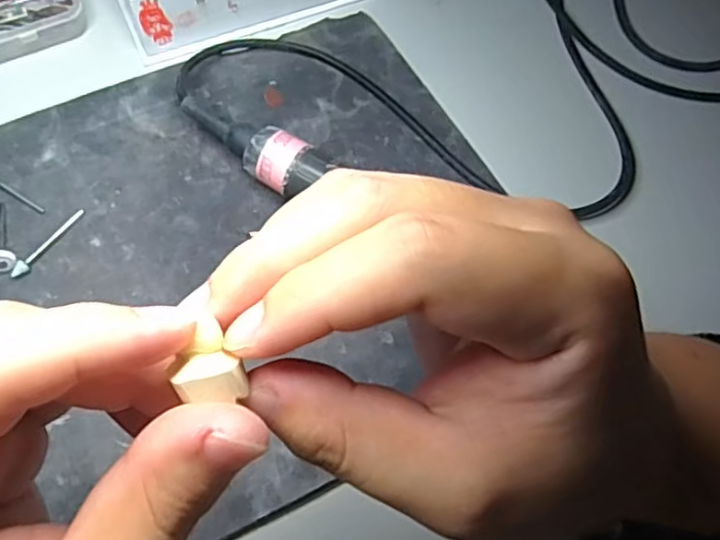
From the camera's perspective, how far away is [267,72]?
359 mm

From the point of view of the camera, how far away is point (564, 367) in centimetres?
13.6

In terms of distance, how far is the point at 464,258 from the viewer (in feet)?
0.401

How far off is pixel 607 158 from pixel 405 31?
150 millimetres

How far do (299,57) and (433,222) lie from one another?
0.881ft

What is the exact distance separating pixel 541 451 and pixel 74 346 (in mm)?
99

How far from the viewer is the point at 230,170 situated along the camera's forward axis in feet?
1.070

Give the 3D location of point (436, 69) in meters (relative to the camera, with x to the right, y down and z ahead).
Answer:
(0.047, -0.124, 0.388)

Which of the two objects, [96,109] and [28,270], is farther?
[96,109]

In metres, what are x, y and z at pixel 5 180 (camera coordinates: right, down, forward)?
(-0.181, -0.046, 0.317)

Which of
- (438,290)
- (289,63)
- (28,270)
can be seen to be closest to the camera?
(438,290)

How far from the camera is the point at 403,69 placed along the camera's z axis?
0.366 metres

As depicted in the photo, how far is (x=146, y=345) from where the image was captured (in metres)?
0.123

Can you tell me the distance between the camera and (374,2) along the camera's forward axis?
0.407m

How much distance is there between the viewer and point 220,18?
0.361m

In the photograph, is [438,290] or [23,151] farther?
[23,151]

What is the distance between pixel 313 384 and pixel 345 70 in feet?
0.851

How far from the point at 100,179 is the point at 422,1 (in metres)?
0.231

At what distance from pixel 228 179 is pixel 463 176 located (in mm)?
122

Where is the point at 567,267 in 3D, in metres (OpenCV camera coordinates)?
(0.042, -0.001, 0.130)

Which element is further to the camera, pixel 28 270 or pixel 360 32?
pixel 360 32

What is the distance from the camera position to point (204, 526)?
250 millimetres

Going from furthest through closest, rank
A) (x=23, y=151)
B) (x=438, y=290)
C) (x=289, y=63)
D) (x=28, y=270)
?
(x=289, y=63) → (x=23, y=151) → (x=28, y=270) → (x=438, y=290)
